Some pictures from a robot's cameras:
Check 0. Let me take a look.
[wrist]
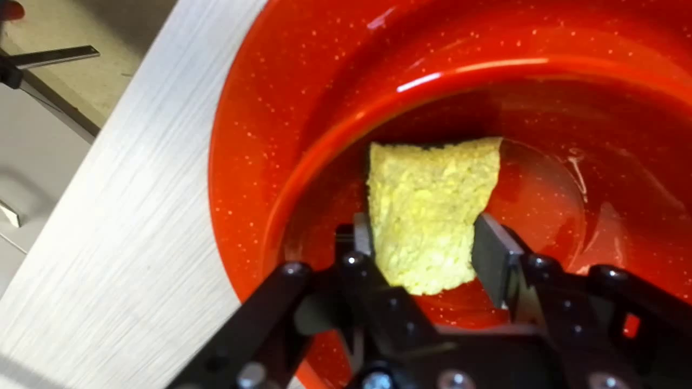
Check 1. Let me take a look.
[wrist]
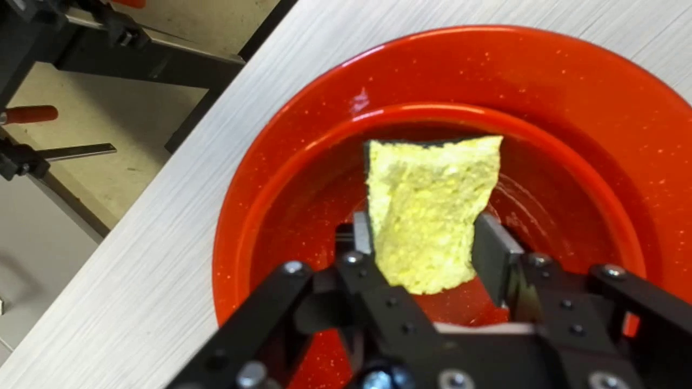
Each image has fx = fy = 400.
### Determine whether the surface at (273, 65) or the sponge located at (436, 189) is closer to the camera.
the sponge located at (436, 189)

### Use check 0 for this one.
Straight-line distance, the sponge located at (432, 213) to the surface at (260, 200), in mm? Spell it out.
seventy-three millimetres

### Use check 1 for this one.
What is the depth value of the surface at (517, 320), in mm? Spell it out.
one hundred twenty-four millimetres

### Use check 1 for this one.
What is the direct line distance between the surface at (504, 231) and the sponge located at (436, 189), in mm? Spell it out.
thirty millimetres

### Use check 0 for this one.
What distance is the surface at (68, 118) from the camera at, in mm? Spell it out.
one thousand two hundred millimetres

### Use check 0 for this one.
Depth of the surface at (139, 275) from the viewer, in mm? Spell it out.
two hundred twenty-nine millimetres

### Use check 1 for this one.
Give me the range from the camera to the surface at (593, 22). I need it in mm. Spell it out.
one hundred eighty-two millimetres

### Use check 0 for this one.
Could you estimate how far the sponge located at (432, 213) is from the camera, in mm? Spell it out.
one hundred fifty-six millimetres

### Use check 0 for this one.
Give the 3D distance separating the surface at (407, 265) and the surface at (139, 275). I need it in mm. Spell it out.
one hundred sixty millimetres

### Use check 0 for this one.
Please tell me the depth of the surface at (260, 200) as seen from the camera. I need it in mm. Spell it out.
one hundred seventy-one millimetres

